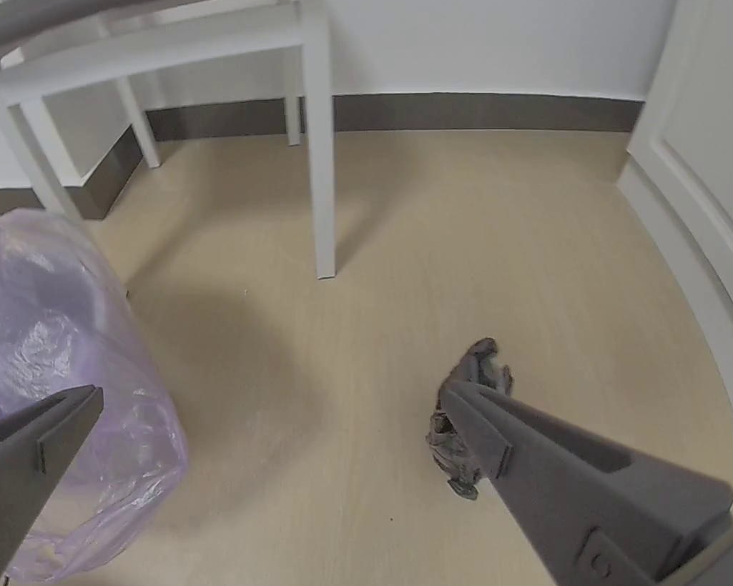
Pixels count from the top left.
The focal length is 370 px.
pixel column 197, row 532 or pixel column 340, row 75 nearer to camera It's pixel column 197, row 532.
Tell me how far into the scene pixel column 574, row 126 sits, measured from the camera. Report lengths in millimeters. Roughly 829 millimetres.
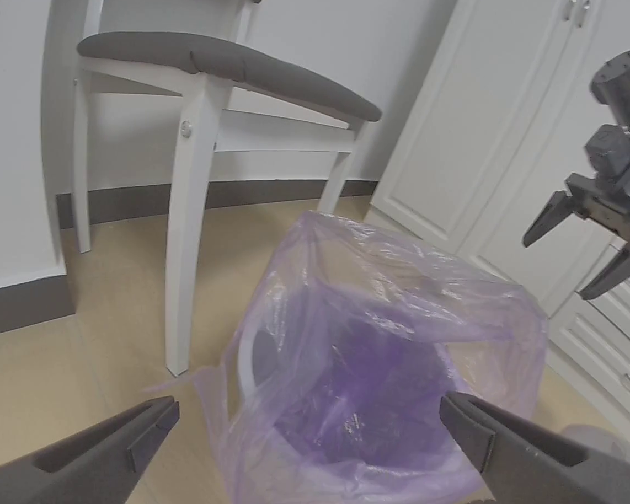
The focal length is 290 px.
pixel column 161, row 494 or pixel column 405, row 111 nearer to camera It's pixel column 161, row 494.
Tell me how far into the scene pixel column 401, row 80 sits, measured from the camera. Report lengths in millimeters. Roughly 1140 millimetres.
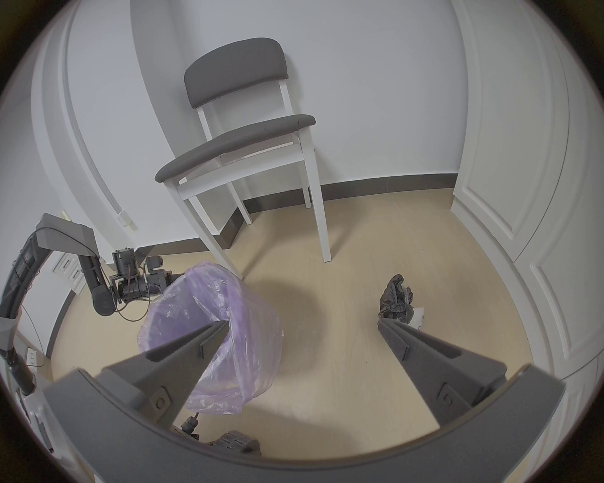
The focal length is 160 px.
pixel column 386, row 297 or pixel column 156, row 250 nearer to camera It's pixel column 386, row 297.
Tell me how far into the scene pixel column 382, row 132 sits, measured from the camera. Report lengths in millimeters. Roughly 591 millimetres.
